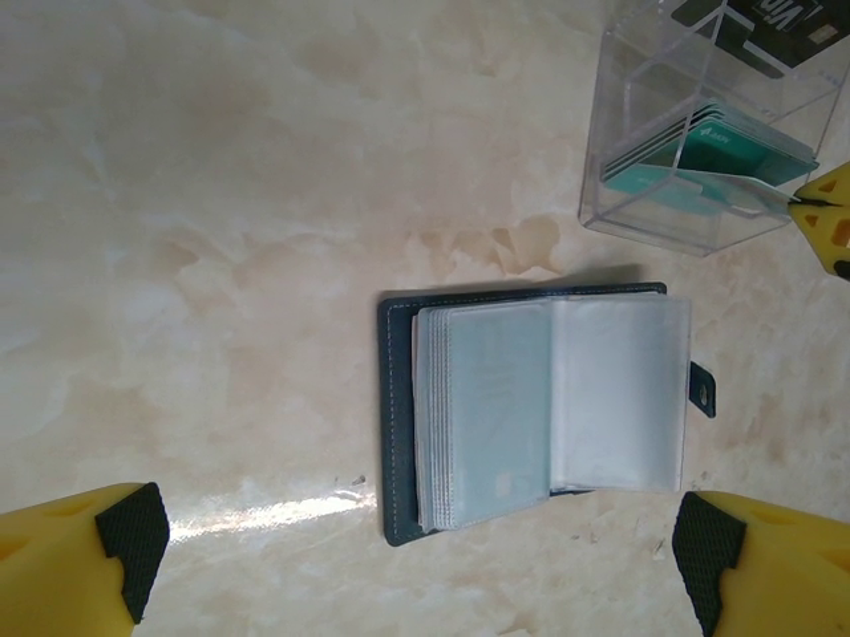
Under 7 centimetres from my fingertips to the card holder at <400, 504>?
no
